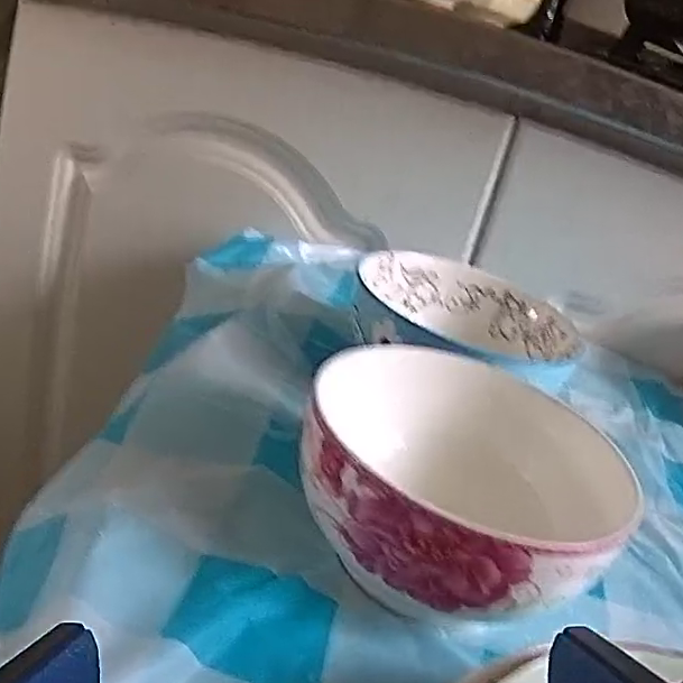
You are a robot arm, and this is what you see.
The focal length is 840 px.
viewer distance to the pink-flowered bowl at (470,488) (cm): 31.9
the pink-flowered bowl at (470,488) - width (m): 0.105
